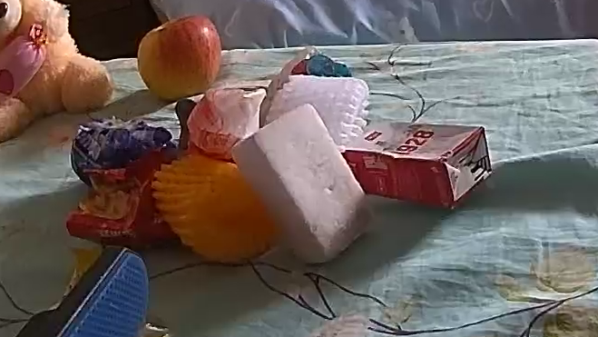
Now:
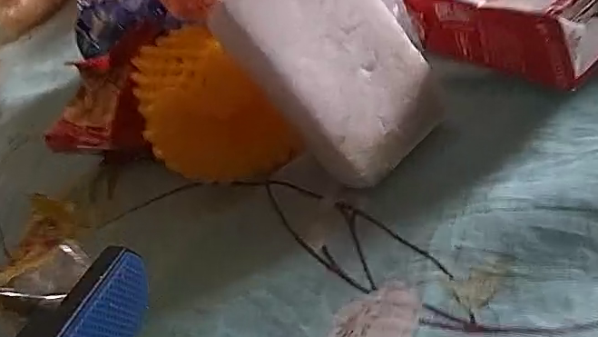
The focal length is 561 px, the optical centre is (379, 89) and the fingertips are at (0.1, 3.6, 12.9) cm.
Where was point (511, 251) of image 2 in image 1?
[419, 292]
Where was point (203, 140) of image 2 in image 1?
[217, 230]
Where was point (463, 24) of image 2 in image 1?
[381, 170]
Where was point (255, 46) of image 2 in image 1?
[270, 167]
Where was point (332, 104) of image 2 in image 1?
[311, 207]
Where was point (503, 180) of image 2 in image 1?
[410, 258]
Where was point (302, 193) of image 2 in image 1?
[277, 269]
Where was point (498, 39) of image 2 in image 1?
[404, 178]
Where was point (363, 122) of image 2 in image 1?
[327, 220]
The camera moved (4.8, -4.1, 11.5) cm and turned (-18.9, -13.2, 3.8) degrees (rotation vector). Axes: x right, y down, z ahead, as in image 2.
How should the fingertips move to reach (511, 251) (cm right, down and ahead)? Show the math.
In image 1: (419, 292)
Lens distortion: small
Corrected for the turn = (419, 292) rotated by (18.9, 13.2, -3.8) degrees = (555, 95)
Parallax in y = 95 - 251 = -156 px
Pixels from centre = 95 - 89 = 6 px
Depth = (focal length × move down - pixels from centre × move ahead) / parallax = (561 × (-4.1) - 6 × 11.5) / (-156) = (-2300.1 - 69) / (-156) = -2369.1 / (-156) = 15.2 cm
Right of the camera ≈ 3.8 cm
Down from the camera ≈ 4.6 cm
Offset = (right, down, depth) - fingertips = (3.8, 4.6, 15.2) - (0.1, 3.6, 12.9) = (3.7, 1.0, 2.3) cm
Between the fingers? no
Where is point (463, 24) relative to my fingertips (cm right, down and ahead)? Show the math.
In image 1: (381, 170)
Lens distortion: small
Corrected for the turn = (381, 170) rotated by (18.9, 13.2, -3.8) degrees = (514, -23)
Parallax in x = 514 - 463 = 51 px
Pixels from centre = 514 - 379 = 135 px
Depth = (focal length × move right - pixels from centre × move ahead) / parallax = (561 × 4.8 - 135 × 11.5) / 51 = (2692.8 - 1552.5) / 51 = 1140.3 / 51 = 22.4 cm
Right of the camera = (x - centre x) × depth / focal length = (463 - 379) × 22.4 / 561 = 3.4 cm
Down from the camera = (y - centre y) × depth / focal length = (24 - 89) × 22.4 / 561 = -2.6 cm
Offset = (right, down, depth) - fingertips = (3.4, -2.6, 22.4) - (0.1, 3.6, 12.9) = (3.3, -6.2, 9.5) cm
Between the fingers? no
